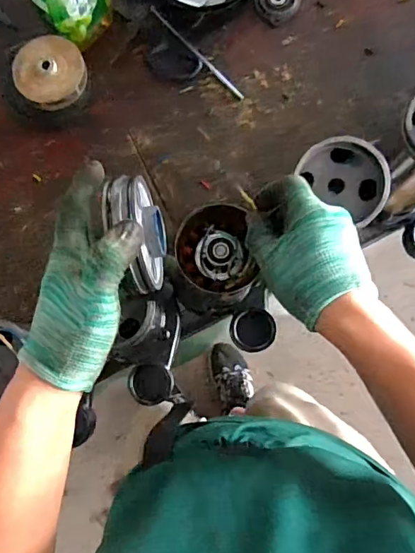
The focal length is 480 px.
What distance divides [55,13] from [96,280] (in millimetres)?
449

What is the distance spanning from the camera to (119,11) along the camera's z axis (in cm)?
67.6

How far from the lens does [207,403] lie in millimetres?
1334

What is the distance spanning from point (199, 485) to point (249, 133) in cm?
49.0

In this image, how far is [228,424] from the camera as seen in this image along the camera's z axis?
19.67 inches

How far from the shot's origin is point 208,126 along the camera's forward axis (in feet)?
2.235

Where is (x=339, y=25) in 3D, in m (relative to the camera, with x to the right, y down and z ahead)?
(0.183, -0.355, 0.697)

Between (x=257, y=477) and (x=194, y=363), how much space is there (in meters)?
1.033

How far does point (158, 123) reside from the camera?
67.6 cm

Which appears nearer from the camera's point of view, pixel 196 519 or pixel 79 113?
pixel 196 519

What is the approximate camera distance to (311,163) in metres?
0.486

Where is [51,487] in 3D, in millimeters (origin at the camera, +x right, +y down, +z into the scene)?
(-114, 154, 336)

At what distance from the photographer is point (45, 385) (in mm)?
313

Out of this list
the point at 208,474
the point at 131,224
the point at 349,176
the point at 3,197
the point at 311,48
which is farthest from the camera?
the point at 311,48

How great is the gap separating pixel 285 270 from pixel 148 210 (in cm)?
12.4

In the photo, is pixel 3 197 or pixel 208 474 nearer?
pixel 208 474

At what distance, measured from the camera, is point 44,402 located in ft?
1.046

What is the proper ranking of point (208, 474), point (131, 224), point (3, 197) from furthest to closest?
point (3, 197) → point (208, 474) → point (131, 224)

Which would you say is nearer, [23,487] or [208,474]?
[23,487]

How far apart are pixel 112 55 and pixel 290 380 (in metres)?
1.022

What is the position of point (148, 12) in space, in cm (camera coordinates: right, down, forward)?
(-8.6, -37.6, 67.2)

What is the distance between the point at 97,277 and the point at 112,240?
0.026 m

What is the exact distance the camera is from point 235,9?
2.250 ft
